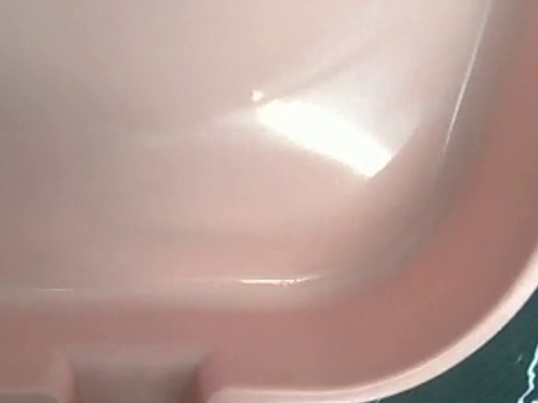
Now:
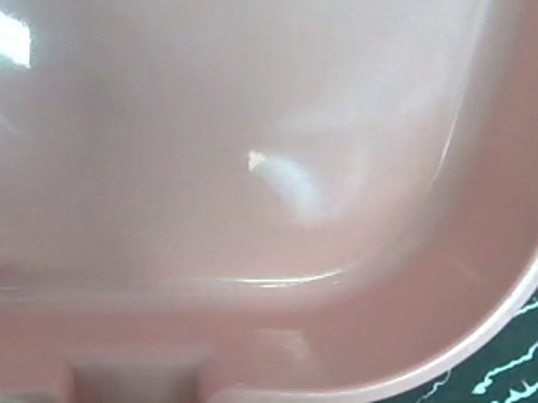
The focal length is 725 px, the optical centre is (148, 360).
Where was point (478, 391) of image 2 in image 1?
hidden
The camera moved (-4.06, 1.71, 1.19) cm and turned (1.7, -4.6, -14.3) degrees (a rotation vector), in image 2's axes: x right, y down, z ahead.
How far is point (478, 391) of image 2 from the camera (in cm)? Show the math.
Match in image 1: hidden, so can't triangulate
Depth by eye ≈ 20.1 cm
